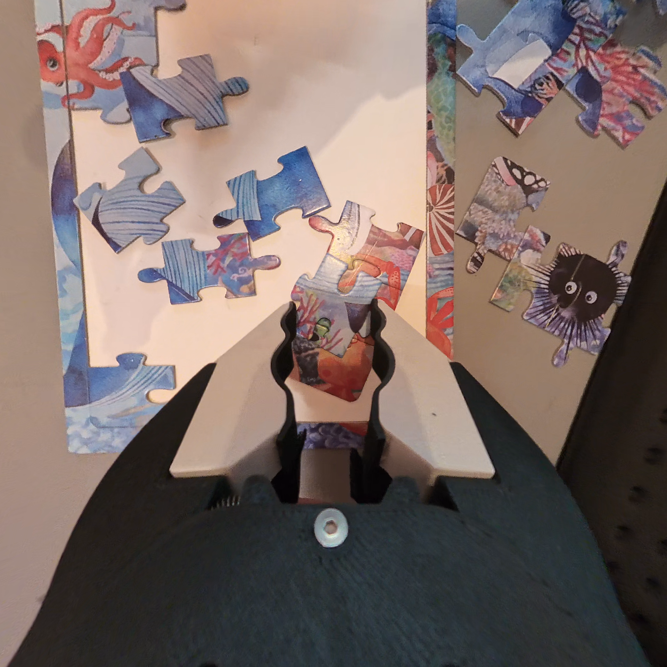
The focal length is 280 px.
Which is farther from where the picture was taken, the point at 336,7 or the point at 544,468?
the point at 336,7

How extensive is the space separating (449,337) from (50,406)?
22.6cm

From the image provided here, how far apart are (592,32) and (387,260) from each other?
0.159 meters

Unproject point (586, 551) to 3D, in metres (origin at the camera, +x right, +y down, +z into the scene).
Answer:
(0.045, 0.039, 0.049)

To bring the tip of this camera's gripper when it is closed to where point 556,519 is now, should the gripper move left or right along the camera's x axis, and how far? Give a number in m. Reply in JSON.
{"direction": "right", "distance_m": 0.043}

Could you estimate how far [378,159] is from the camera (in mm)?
151

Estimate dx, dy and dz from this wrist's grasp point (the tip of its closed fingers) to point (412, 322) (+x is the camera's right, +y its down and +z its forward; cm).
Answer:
(4.4, 0.9, 0.5)

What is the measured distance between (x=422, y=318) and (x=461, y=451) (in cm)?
10.0

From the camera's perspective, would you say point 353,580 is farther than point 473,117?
No

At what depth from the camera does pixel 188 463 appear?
0.063 m

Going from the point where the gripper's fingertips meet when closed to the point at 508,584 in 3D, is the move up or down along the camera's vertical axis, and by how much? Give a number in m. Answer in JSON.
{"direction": "down", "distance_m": 0.054}

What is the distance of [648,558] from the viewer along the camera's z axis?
0.143 m

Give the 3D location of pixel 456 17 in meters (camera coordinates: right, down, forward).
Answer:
(0.064, -0.165, 0.146)

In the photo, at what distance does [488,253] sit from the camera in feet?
0.509

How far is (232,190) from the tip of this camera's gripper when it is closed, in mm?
82

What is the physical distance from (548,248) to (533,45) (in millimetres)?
105

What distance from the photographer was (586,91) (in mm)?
149

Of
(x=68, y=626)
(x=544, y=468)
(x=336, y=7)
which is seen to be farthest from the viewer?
(x=336, y=7)

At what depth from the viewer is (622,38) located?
14.7 cm

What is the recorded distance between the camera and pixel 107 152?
149 millimetres

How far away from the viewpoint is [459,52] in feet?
0.483

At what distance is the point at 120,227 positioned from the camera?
151mm

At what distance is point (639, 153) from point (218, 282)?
0.238m

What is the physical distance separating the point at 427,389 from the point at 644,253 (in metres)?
0.168

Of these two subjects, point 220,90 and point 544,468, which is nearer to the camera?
point 544,468

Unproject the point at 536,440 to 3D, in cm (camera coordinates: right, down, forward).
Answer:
(11.7, 6.2, 16.1)

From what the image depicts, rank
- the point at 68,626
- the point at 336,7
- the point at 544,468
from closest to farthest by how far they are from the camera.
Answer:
1. the point at 68,626
2. the point at 544,468
3. the point at 336,7
